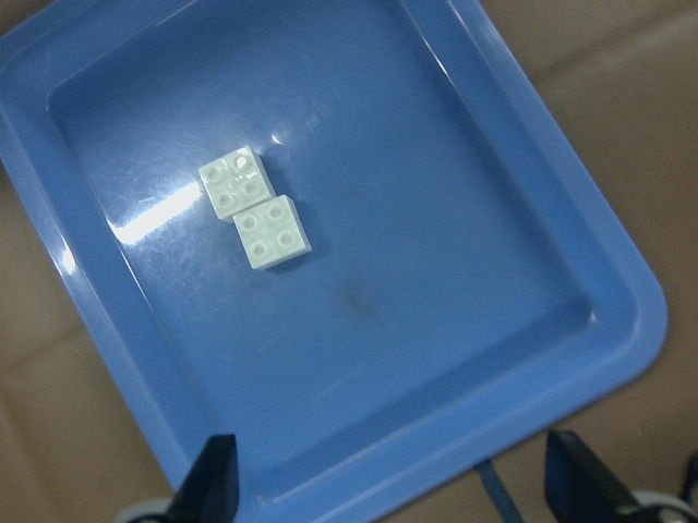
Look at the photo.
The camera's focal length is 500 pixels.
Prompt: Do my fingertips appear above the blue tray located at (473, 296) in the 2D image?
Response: No.

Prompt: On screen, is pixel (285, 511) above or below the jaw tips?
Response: In the picture, pixel (285, 511) is below the jaw tips.

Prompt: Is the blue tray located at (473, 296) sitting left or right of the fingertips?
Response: Right, no doubt.

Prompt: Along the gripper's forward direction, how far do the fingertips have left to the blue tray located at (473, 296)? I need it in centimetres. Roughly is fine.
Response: 12 centimetres in the pointing direction.

